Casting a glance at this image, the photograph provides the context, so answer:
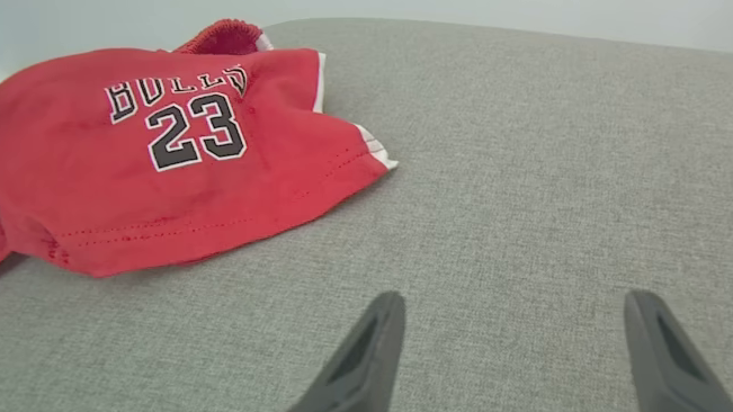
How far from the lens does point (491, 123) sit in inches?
11.85

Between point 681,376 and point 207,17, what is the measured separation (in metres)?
0.818

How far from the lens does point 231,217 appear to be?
0.253 m

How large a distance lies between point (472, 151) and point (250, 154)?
0.104 m

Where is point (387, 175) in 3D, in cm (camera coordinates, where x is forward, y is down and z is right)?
(27.4, -1.5, 1.1)

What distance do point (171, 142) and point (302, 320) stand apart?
0.103m

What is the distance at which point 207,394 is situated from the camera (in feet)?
0.648

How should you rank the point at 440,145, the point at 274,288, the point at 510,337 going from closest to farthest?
the point at 510,337
the point at 274,288
the point at 440,145

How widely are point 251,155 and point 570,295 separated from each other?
0.156m

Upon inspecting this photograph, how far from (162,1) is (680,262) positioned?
784 millimetres

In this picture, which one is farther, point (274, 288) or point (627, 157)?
point (627, 157)

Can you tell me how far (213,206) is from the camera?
0.255 metres

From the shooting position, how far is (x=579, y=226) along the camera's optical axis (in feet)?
0.732

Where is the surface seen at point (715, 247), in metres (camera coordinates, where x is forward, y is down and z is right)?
(0.201, 0.015, 0.145)

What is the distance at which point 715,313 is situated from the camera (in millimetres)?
177

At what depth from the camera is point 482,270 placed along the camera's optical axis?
8.43 inches

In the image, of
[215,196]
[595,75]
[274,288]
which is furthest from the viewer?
[595,75]

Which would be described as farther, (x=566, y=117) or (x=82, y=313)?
(x=566, y=117)

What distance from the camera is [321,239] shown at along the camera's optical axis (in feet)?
0.799

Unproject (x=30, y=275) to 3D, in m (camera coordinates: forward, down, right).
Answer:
(0.259, 0.030, -0.137)

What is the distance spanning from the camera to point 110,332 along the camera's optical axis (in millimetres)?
226

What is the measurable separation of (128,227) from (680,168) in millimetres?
247

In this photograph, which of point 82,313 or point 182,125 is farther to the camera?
point 182,125
